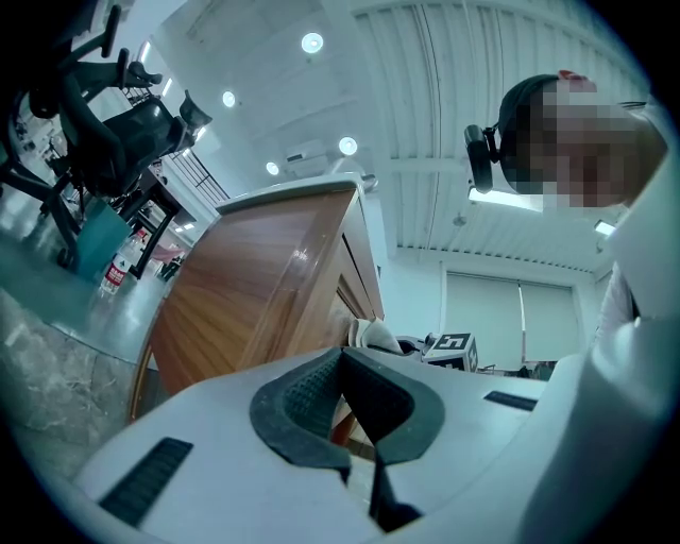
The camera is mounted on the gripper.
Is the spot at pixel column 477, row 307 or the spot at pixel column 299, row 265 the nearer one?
spot at pixel column 299, row 265
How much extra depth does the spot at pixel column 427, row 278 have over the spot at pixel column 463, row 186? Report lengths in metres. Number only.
1.35
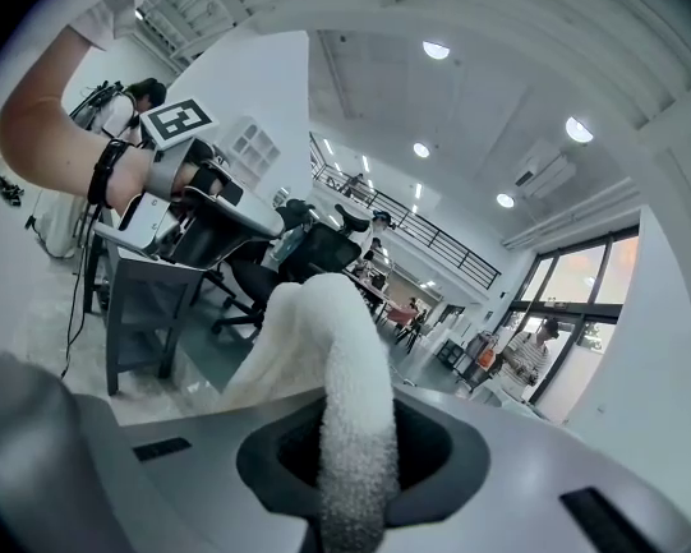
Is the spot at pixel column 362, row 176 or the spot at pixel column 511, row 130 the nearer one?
spot at pixel column 511, row 130
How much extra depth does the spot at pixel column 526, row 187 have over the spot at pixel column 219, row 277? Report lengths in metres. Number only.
2.20
